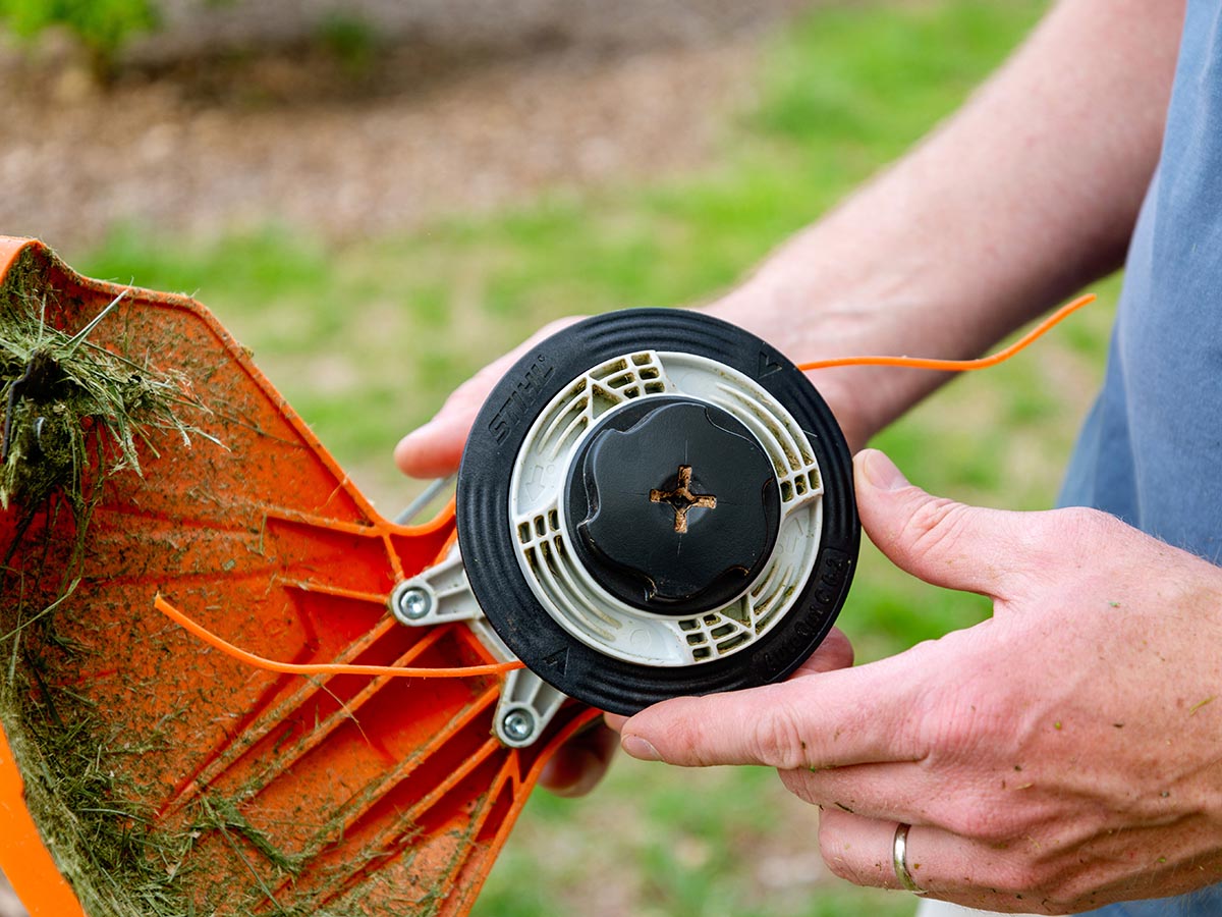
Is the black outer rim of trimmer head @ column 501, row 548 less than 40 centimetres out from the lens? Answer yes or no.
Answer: No
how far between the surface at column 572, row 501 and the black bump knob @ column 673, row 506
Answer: Approx. 3.0 centimetres
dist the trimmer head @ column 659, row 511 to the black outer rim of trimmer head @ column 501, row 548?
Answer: Approx. 5.1 centimetres
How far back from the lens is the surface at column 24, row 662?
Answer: Approx. 48.5 centimetres
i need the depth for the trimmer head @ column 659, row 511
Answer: Approx. 49.6 centimetres
